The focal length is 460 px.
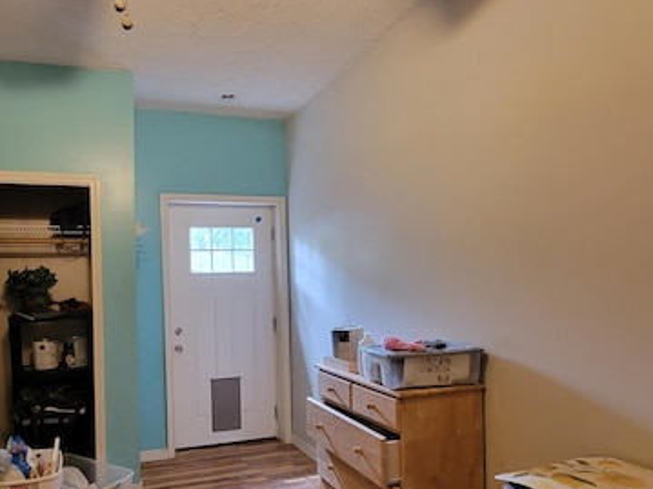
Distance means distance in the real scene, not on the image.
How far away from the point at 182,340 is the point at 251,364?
62cm

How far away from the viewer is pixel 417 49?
2527 millimetres

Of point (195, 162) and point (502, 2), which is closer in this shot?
point (502, 2)

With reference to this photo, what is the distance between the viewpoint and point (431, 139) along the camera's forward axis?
241cm

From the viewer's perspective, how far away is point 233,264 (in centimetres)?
373

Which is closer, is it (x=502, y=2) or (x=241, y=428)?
(x=502, y=2)

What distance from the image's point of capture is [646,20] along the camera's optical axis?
5.44 ft

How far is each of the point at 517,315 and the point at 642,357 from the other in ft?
1.43

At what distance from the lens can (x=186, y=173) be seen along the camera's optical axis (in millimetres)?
3509

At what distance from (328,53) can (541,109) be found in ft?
4.53

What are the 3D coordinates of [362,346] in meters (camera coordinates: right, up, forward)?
(0.14, -0.47, 2.11)

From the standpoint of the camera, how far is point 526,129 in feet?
6.51

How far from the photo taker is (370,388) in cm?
202

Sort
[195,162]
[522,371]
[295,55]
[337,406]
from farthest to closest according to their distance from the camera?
[195,162] > [295,55] > [337,406] > [522,371]

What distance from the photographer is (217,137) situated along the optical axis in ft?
12.0

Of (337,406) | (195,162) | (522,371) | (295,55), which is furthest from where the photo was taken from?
(195,162)

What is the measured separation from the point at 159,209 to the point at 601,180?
2719 mm

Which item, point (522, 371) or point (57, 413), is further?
point (57, 413)

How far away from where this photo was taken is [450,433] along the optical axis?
1951 millimetres

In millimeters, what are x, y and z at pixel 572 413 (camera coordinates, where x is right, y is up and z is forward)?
(824, -605, 1749)

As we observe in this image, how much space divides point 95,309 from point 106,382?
0.47 metres

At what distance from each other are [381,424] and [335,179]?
1737mm

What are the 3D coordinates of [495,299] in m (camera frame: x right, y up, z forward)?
(0.66, -0.24, 2.04)
